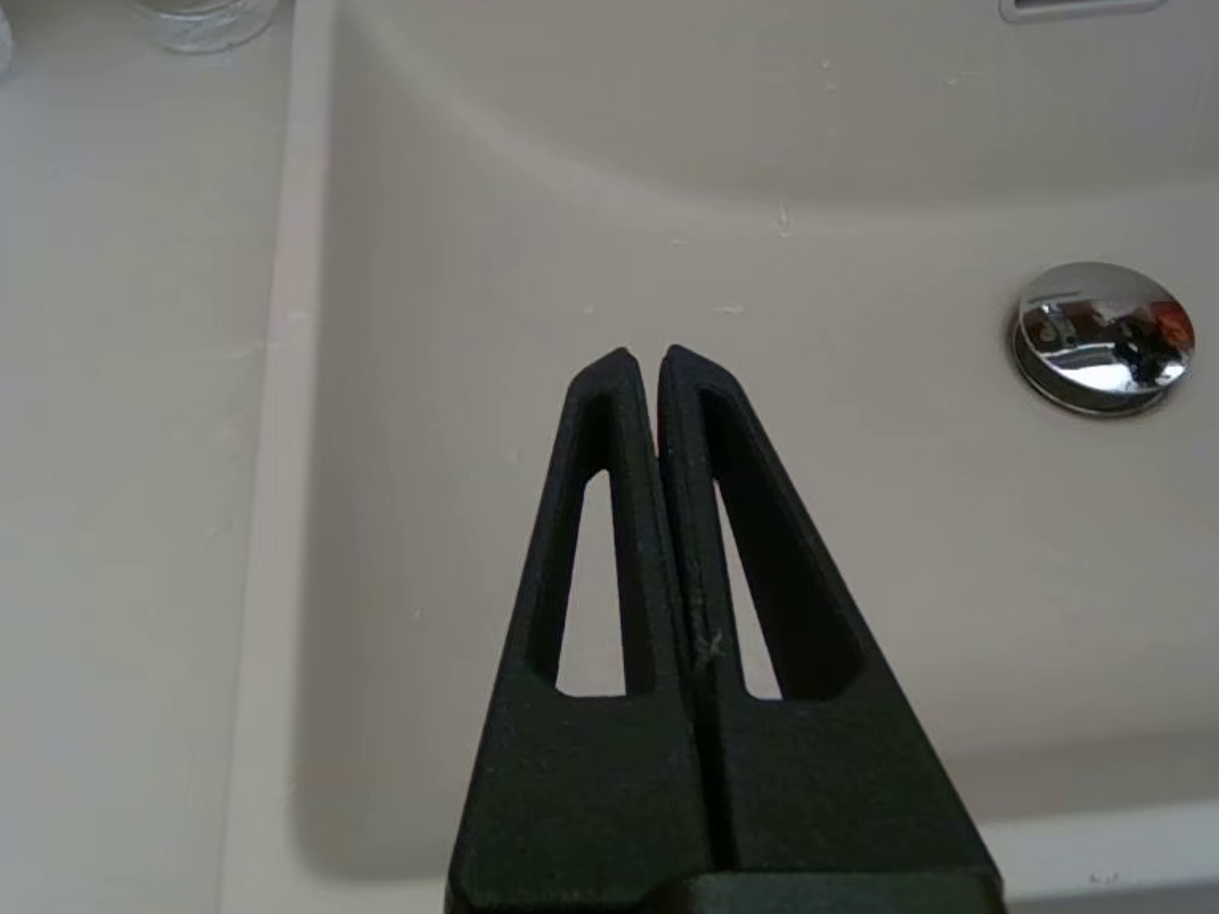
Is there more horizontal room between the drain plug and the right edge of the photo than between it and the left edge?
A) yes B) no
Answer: B)
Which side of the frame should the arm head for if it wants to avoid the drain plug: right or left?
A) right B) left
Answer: B)
